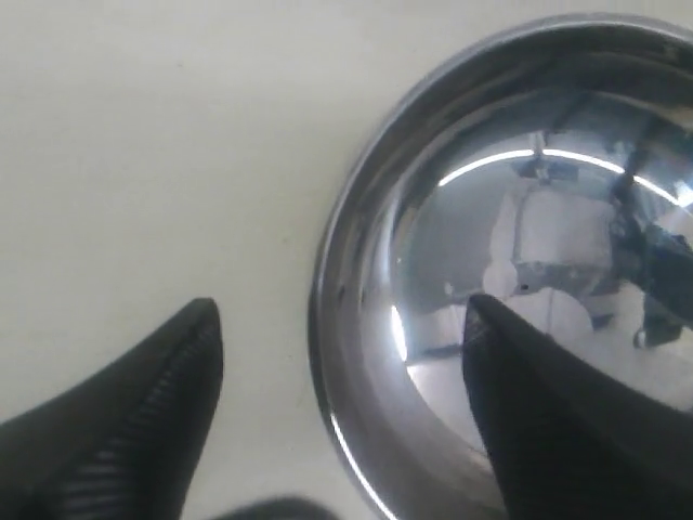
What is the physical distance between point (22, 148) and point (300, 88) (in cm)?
9.0

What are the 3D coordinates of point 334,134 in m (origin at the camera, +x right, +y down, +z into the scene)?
(-0.004, -0.035, 0.182)

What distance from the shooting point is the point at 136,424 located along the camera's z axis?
0.074 metres

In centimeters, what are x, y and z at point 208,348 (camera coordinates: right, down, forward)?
(-2.8, 2.3, 10.9)

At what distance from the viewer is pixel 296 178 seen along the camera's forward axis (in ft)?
0.591

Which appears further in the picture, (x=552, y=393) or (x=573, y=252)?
(x=573, y=252)

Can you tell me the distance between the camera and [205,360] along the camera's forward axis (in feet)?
0.353

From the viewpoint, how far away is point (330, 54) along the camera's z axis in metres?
0.182

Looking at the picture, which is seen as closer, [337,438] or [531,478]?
[531,478]

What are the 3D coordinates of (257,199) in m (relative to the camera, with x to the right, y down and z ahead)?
(-0.029, -0.012, 0.178)

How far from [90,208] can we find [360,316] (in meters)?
0.093

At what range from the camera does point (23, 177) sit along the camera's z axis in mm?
169

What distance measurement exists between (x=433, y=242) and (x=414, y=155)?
0.095ft

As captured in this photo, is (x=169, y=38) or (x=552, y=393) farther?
(x=169, y=38)

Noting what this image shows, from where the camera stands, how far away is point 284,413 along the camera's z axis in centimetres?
17.9

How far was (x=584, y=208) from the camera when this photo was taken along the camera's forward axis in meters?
0.182

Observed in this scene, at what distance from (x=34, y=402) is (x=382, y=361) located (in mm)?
111

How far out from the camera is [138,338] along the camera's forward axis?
0.568ft

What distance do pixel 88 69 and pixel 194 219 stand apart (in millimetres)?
58

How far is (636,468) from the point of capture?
64 millimetres

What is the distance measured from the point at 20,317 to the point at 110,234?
3.7cm
